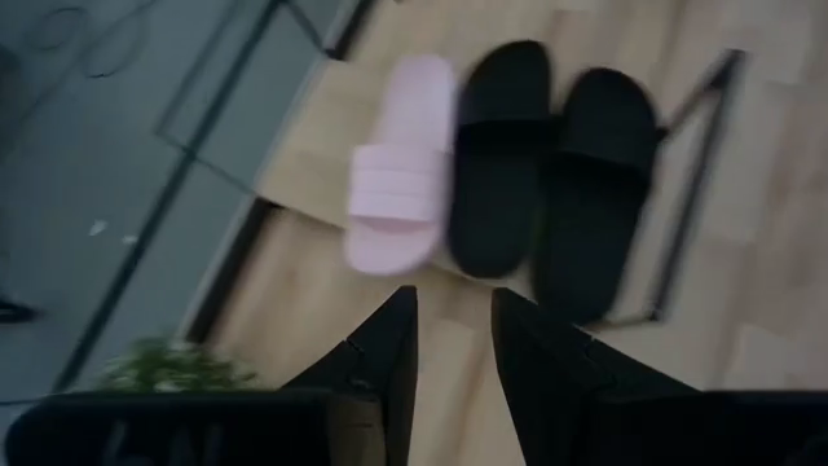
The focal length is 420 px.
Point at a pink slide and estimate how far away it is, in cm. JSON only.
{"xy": [401, 166], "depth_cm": 40.3}
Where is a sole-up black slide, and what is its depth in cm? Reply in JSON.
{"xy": [501, 141], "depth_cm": 41.9}
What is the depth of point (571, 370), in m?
0.063
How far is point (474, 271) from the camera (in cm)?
38.9
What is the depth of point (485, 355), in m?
0.439
